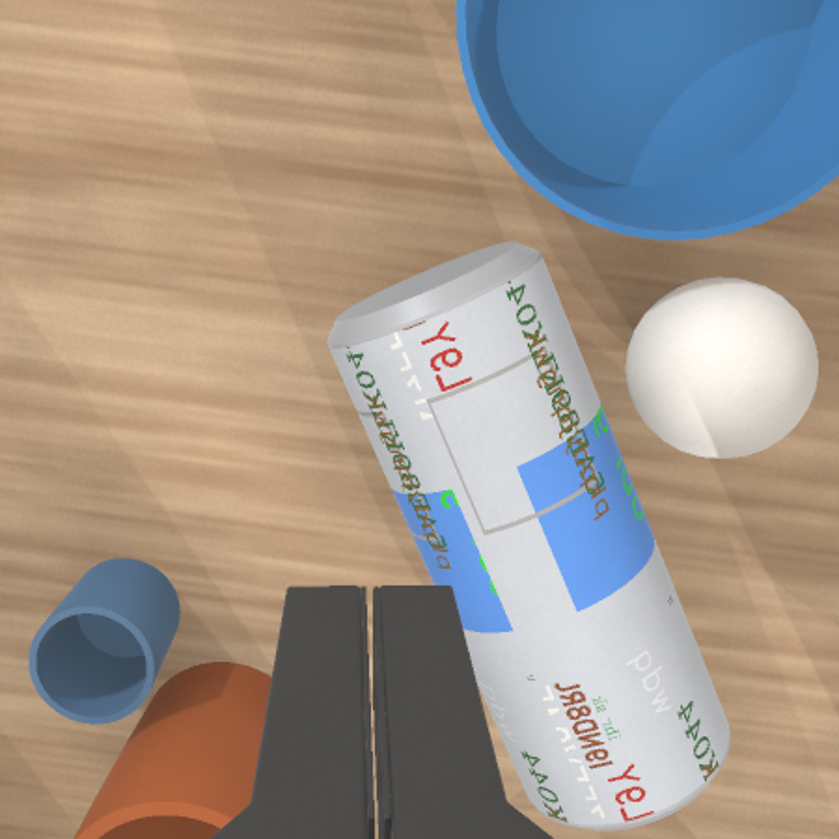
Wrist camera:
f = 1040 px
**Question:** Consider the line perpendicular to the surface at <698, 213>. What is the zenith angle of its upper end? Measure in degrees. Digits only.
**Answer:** 74

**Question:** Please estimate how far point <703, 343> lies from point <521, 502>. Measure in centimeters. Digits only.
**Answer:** 5.4

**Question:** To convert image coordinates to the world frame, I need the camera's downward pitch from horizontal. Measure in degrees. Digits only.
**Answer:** 77

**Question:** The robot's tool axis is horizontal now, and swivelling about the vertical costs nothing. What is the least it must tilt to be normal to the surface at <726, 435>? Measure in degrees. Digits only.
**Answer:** 53

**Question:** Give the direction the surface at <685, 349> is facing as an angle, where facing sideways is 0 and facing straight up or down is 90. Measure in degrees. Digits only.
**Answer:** 47

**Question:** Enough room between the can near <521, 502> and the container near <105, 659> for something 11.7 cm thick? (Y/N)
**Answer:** N

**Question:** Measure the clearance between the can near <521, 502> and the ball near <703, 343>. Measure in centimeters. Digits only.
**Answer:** 0.8

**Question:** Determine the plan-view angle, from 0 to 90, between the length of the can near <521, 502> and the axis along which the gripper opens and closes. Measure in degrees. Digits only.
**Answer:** 67

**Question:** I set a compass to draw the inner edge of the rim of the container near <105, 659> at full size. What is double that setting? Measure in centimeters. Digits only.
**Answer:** 2.8

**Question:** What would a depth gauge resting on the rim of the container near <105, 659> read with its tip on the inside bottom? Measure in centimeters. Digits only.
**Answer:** 3.2

